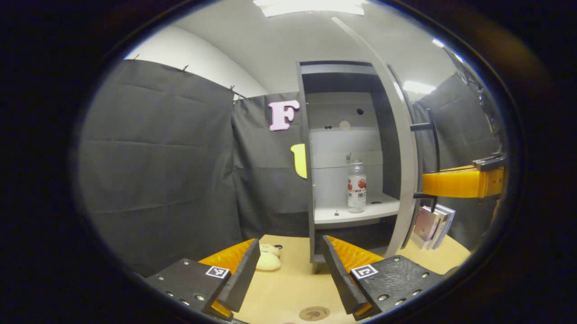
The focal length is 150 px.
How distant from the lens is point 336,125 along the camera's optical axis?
0.995ft

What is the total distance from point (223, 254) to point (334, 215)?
17.0cm

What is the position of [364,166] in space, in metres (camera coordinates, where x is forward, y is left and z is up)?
(0.294, -0.171, -0.005)

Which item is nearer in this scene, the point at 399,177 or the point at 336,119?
the point at 399,177

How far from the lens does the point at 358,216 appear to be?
0.18 meters

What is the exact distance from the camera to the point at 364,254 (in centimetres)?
7.8

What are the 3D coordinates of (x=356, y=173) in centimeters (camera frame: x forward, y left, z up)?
(19.1, -9.7, -1.4)

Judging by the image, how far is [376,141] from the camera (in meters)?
0.28

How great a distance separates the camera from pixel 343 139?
0.30 m

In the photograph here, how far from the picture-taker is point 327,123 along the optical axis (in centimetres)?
30.8

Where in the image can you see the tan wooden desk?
(288, 292)

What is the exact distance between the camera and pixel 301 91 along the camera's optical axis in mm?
176

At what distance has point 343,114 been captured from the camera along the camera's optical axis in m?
0.30

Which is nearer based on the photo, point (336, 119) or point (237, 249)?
point (237, 249)

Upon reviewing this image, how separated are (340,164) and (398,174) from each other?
0.13m

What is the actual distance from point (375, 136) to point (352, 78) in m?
0.16

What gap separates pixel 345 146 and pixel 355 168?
12.4cm

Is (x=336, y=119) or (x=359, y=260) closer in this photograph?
(x=359, y=260)
